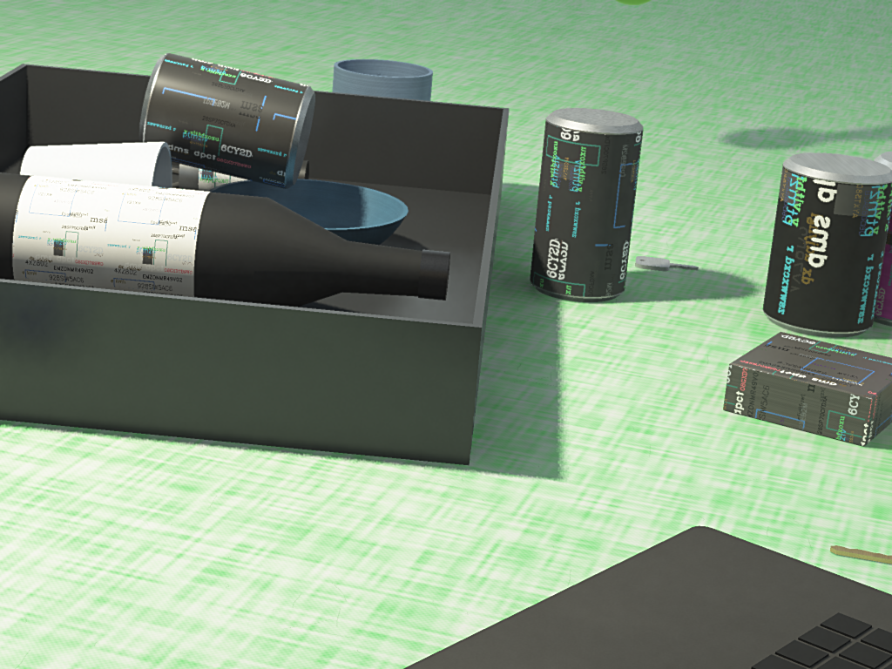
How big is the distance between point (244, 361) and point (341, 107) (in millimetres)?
596

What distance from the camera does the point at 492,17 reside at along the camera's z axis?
8.304 feet

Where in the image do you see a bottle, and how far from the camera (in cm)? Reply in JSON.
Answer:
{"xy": [193, 246], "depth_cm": 111.1}

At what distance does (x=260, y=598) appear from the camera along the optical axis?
0.794 metres

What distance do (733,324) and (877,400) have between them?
21.5 centimetres

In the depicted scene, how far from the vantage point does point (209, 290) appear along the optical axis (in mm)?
1118

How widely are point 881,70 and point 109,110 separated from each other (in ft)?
3.927

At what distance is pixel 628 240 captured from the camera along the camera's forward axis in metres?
1.264

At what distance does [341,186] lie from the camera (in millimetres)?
1361

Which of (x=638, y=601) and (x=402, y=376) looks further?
(x=402, y=376)

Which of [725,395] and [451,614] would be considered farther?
[725,395]

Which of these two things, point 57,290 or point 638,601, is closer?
point 638,601

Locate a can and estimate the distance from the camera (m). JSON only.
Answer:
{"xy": [585, 204], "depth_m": 1.236}

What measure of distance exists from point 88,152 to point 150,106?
54mm

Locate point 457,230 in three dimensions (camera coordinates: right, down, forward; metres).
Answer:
(0.009, -0.079, 1.405)

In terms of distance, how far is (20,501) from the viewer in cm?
87.0

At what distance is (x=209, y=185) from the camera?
1.404 m

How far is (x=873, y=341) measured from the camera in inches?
48.41

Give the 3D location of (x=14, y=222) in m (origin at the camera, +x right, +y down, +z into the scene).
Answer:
(-0.259, -0.067, 1.115)
